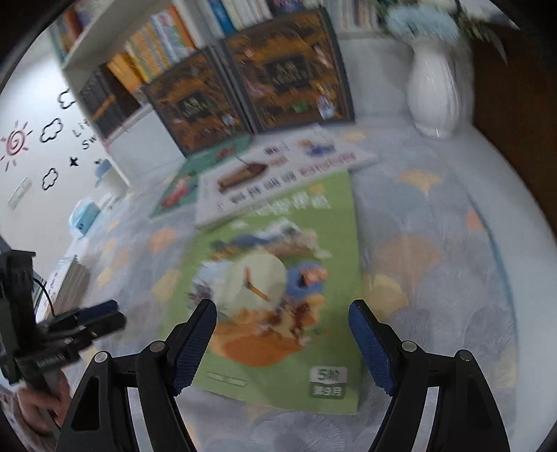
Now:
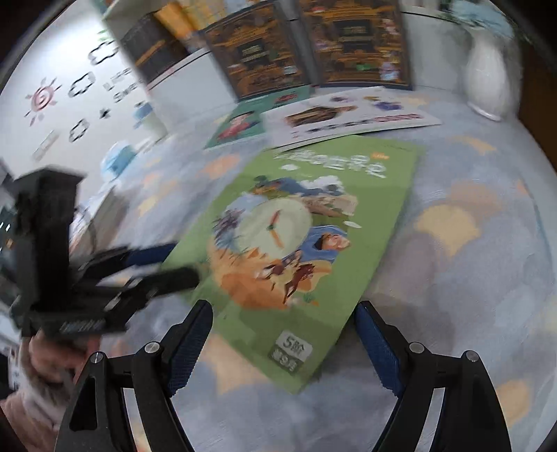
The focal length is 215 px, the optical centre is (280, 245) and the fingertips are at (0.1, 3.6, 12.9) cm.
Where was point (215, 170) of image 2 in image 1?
[156, 246]
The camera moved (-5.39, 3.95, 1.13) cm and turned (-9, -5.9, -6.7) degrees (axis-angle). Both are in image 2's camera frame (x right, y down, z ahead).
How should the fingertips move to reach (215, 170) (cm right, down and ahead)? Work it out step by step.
In image 1: (156, 246)
Lens distortion: too large to triangulate
Depth by eye ≈ 26.4 cm
Right of the camera ≈ -8.7 cm
Down from the camera ≈ -10.1 cm
Offset = (right, down, depth) - fingertips = (-8.7, -10.1, 26.4) - (0.1, 3.6, 12.9) = (-8.8, -13.7, 13.5) cm
Between the fingers? no
